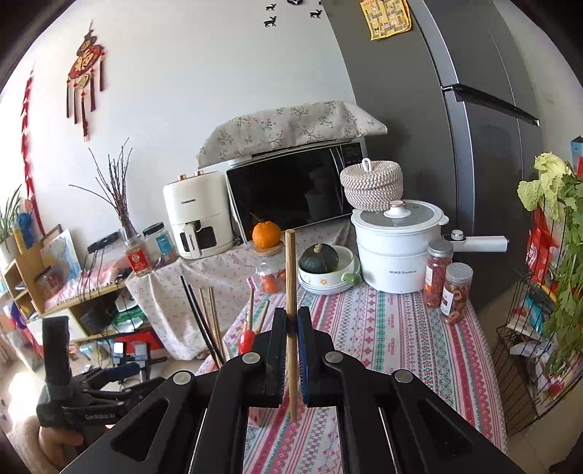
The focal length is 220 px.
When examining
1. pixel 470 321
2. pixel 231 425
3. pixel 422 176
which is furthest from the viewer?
pixel 422 176

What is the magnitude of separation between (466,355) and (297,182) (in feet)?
2.09

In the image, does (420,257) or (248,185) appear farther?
(248,185)

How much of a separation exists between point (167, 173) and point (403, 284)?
99.4 cm

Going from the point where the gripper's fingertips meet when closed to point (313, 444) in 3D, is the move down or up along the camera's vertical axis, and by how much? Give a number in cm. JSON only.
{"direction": "down", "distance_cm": 23.7}

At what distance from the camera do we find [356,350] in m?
0.39

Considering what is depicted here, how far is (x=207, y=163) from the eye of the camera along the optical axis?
0.54 meters

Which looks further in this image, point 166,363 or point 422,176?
point 166,363

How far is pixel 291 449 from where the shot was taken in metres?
0.24

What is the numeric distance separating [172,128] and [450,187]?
109.2 centimetres

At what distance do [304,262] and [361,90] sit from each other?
0.80 m

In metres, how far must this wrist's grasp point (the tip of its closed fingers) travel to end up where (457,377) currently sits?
0.35

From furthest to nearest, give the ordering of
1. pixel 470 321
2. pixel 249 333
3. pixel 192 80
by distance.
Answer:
1. pixel 192 80
2. pixel 470 321
3. pixel 249 333

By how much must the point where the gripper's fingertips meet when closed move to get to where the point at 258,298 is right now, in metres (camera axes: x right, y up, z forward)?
(-0.098, -0.080, 0.490)

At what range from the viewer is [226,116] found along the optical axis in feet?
2.65

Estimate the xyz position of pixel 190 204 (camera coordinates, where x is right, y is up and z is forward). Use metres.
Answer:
(-0.338, 0.174, 0.674)

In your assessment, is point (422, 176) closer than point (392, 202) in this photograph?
No

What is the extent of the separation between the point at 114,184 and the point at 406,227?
110.5 cm

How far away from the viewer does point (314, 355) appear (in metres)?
0.08

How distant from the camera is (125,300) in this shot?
2.557 ft

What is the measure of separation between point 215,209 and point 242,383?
2.397 ft

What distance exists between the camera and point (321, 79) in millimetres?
789

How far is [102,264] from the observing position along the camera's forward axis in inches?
31.31

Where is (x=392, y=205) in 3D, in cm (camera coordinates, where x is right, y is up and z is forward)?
(23.3, 11.9, 47.9)

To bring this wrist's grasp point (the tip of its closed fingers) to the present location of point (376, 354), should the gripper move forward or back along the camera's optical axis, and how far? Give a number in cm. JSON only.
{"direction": "forward", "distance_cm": 24.0}

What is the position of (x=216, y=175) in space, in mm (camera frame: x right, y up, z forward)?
(-265, 280, 708)

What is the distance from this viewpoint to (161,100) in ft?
2.31
